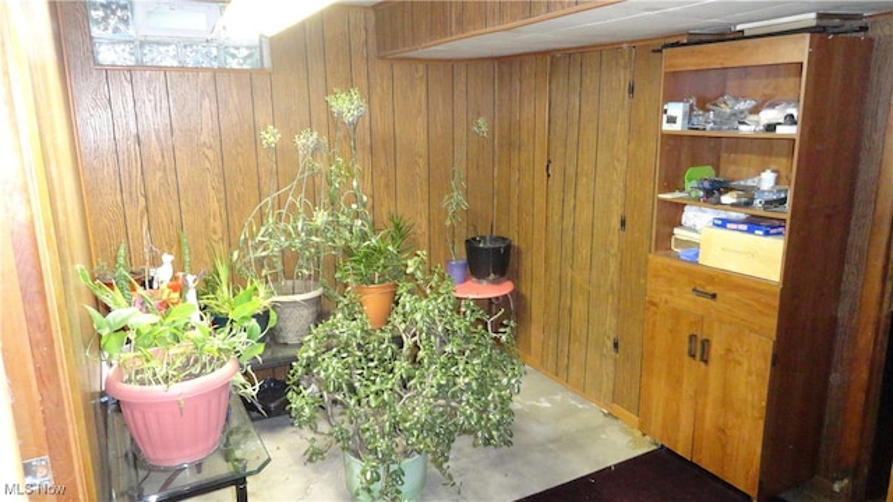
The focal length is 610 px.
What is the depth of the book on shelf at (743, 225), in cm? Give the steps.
Opposite edges: (712, 220), (785, 230)
Actual span ≈ 29.0 cm
Span in the image = √((785 − 712)² + (230 − 220)²) = 74 px
Depth = focal length × actual span / span in the image = 610 × 29.0 / 74 = 239.1 cm
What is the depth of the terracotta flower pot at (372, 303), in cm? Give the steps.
Opposite edges: (375, 284), (375, 329)
Actual span ≈ 23.7 cm
Span in the image = 329 − 284 = 45 px
Depth = focal length × actual span / span in the image = 610 × 23.7 / 45 = 321.3 cm
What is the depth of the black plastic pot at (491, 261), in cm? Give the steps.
Opposite edges: (465, 258), (511, 258)
Actual span ≈ 27.1 cm
Span in the image = 511 − 465 = 46 px
Depth = focal length × actual span / span in the image = 610 × 27.1 / 46 = 359.4 cm
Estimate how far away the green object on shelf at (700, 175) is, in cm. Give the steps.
Opposite edges: (683, 187), (715, 171)
Actual span ≈ 16.1 cm
Span in the image = √((715 − 683)² + (187 − 171)²) = 36 px
Depth = focal length × actual span / span in the image = 610 × 16.1 / 36 = 272.8 cm
